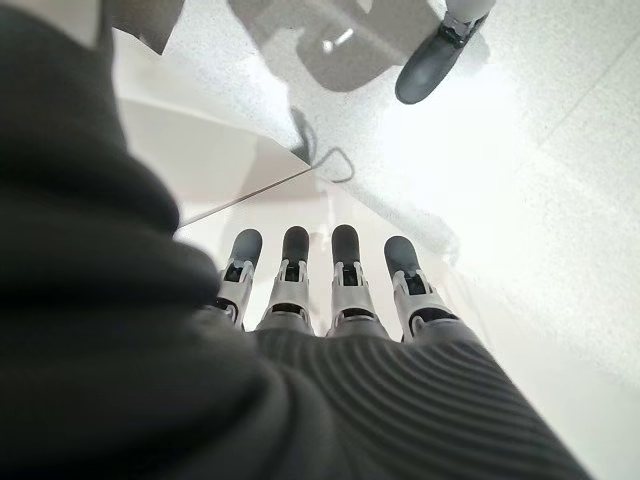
When you look at this picture and think about how far things are from the camera, which would you say is nearer, point (481,243) or point (499,309)? Tell me briefly.
Answer: point (499,309)
When you look at this picture and think about how far things are from the camera, which would you say is nearer, point (207,233) or the floor located at (519,150)? Tell me briefly.
Answer: point (207,233)
Kindly provide the distance between point (207,233) and the floor located at (519,150). Tell me briefly.
Answer: Somewhere around 0.546 metres.
Quick check: how far is point (175,48) from point (481,243)? Tell me briefly.
Answer: The distance is about 0.695 metres.
How far does point (562,236) lie from the point of view of this shot? Tell me briefly.
Answer: Somewhere near 0.507 metres.
distance from camera to point (175,48)? Tell me briefly.
Answer: Point (175,48) sits about 0.578 metres away.
Distance, point (499,309) to point (562,236)? Tell me briefly.
Answer: It comes to 0.217 metres.
